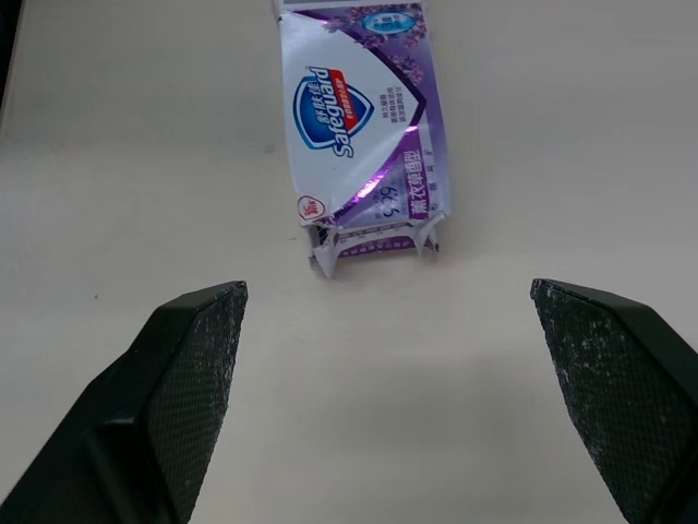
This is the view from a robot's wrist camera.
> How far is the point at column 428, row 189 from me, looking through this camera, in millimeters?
147 mm.
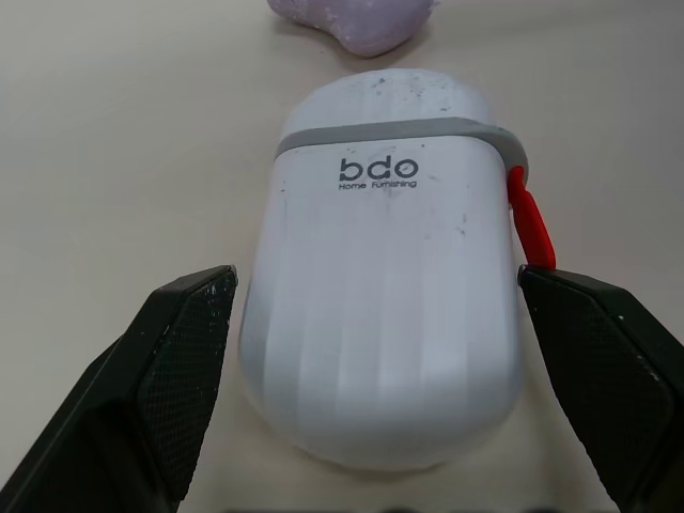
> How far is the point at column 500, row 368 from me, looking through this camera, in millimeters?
77 mm.
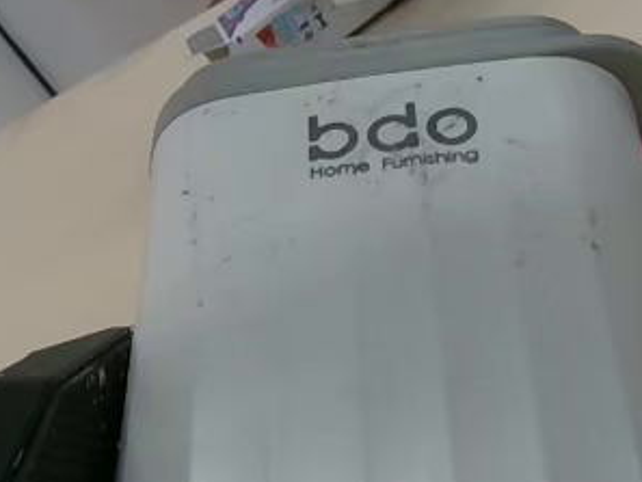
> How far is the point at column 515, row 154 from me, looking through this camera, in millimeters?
90 mm.
